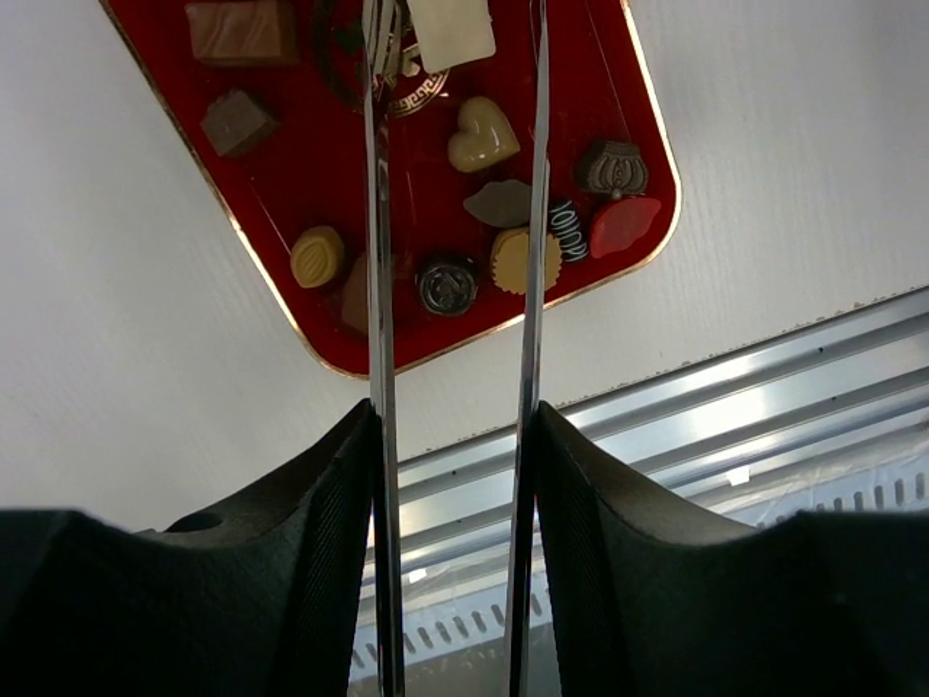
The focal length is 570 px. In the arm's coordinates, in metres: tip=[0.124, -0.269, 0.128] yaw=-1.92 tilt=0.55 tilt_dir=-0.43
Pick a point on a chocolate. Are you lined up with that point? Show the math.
Chocolate: pixel (611, 170)
Spot straight below the gripper: (443, 318)
Error right in the picture ≈ 0.066 m
Error up in the picture ≈ 0.061 m
Picture right, in the arm's axes = (cos(yaw), sin(yaw)) = (cos(-1.92), sin(-1.92)) = (-0.342, -0.940)
Picture up, in the arm's axes = (-sin(yaw), cos(yaw)) = (0.940, -0.342)
Move = error right · picture right + error up · picture up = 0.066 · (-0.342, -0.940) + 0.061 · (0.940, -0.342) = (0.035, -0.083) m
Target = tip + move = (0.124, -0.269) + (0.035, -0.083) = (0.159, -0.352) m
Length of the move = √(0.035² + (-0.083)²) = 0.090 m
Lined up (within 0.02 m)? 0.090 ≥ 0.02, so no
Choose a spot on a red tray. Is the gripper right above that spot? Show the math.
Red tray: pixel (298, 182)
Spot straight below the gripper: (443, 318)
Error right in the picture ≈ -0.058 m
Error up in the picture ≈ 0.055 m
Picture right, in the arm's axes = (cos(yaw), sin(yaw)) = (cos(-1.92), sin(-1.92)) = (-0.342, -0.940)
Picture up, in the arm's axes = (-sin(yaw), cos(yaw)) = (0.940, -0.342)
Move = error right · picture right + error up · picture up = -0.058 · (-0.342, -0.940) + 0.055 · (0.940, -0.342) = (0.072, 0.036) m
Target = tip + move = (0.124, -0.269) + (0.072, 0.036) = (0.196, -0.233) m
Length of the move = √(0.072² + 0.036²) = 0.080 m
Lined up (within 0.02 m)? 0.080 ≥ 0.02, so no
